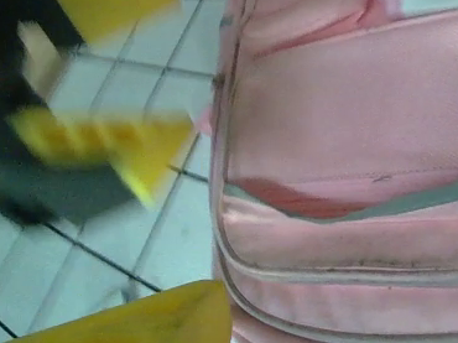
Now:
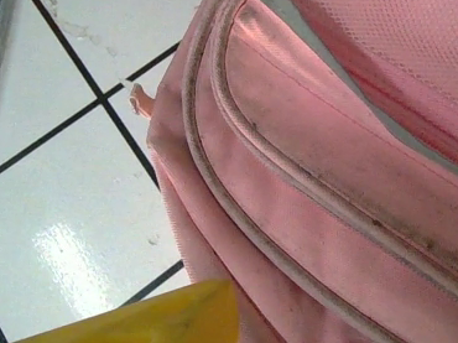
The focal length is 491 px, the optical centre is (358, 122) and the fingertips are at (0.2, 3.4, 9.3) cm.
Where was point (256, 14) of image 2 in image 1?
[230, 204]
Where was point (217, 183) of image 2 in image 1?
[263, 314]
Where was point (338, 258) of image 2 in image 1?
[340, 309]
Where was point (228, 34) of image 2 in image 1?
[222, 225]
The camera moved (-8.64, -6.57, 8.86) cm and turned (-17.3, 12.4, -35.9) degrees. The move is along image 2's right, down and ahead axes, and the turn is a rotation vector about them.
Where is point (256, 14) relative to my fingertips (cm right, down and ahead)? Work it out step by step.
Same point in image 1: (230, 204)
Lens distortion: small
Without the rotation = (230, 204) rotated by (17.3, -12.4, 35.9) degrees = (131, -72)
Disparity in x = 131 - 256 = -125 px
Pixels from centre = 131 - 358 = -227 px
Depth = (focal length * move right - pixels from centre * move ahead) / disparity = (491 * (-8.64) - (-227) * 8.86) / (-125) = (-4242.24 - (-2011.22)) / (-125) = -2231.02 / (-125) = 17.8 cm
Right of the camera = (x - centre x) * depth / focal length = (256 - 358) * 17.8 / 491 = -3.7 cm
Down from the camera = (y - centre y) * depth / focal length = (14 - 122) * 17.8 / 491 = -3.9 cm
Offset = (right, down, depth) - fingertips = (-3.7, -3.9, 17.8) - (0.2, 3.4, 9.3) = (-3.9, -7.3, 8.5) cm
Between the fingers? no
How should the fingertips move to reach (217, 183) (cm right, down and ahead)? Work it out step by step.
Same point in image 1: (263, 314)
Lens distortion: small
Without the rotation = (263, 314) rotated by (17.3, -12.4, 35.9) degrees = (104, 48)
Disparity in y = 48 - 183 = -135 px
Pixels from centre = 48 - 122 = -74 px
Depth = (focal length * move down - pixels from centre * move ahead) / disparity = (491 * (-6.57) - (-74) * 8.86) / (-135) = (-3225.87 - (-655.64)) / (-135) = -2570.23 / (-135) = 19.0 cm
Right of the camera = (x - centre x) * depth / focal length = (217 - 358) * 19.0 / 491 = -5.5 cm
Down from the camera = (y - centre y) * depth / focal length = (183 - 122) * 19.0 / 491 = 2.4 cm
Offset = (right, down, depth) - fingertips = (-5.5, 2.4, 19.0) - (0.2, 3.4, 9.3) = (-5.7, -1.0, 9.7) cm
Between the fingers? no
